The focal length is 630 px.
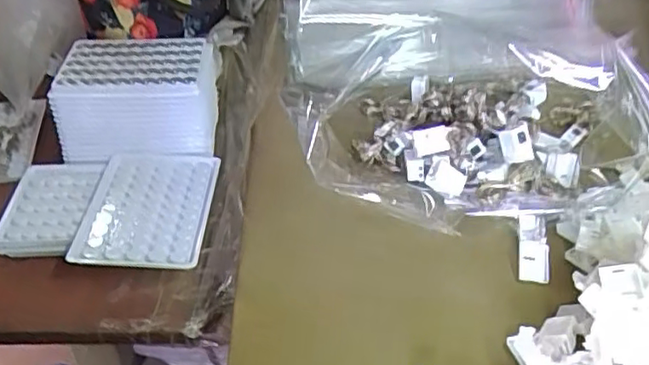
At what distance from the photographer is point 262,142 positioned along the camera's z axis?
53.2 centimetres

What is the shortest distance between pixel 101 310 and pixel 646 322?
13.62 inches

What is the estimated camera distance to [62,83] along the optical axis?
1.745 ft

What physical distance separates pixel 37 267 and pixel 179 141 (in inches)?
5.93

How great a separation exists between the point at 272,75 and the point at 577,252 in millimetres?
334

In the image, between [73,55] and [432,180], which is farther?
[73,55]

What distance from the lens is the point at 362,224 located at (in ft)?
1.51

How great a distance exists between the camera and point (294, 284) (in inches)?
16.64

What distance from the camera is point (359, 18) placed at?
0.68m

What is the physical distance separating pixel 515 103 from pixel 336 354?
0.25 metres

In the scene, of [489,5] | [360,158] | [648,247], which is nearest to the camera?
[648,247]

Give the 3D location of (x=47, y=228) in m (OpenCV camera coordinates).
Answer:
(-0.215, 0.036, 0.492)

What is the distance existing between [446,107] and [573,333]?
0.21 m

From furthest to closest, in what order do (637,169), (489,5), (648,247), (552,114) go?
(489,5) → (552,114) → (637,169) → (648,247)

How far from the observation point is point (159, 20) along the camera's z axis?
0.67 m

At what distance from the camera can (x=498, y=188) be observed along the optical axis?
1.476ft

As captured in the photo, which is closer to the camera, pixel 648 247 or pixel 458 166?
pixel 648 247

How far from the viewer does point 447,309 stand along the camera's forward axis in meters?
0.40

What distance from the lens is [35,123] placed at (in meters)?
0.63

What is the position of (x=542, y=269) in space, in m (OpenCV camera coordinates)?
(0.147, 0.059, 0.428)

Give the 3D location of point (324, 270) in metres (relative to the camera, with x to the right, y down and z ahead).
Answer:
(0.000, 0.060, 0.431)

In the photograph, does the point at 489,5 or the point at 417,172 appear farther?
the point at 489,5

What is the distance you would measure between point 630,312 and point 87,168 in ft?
1.41
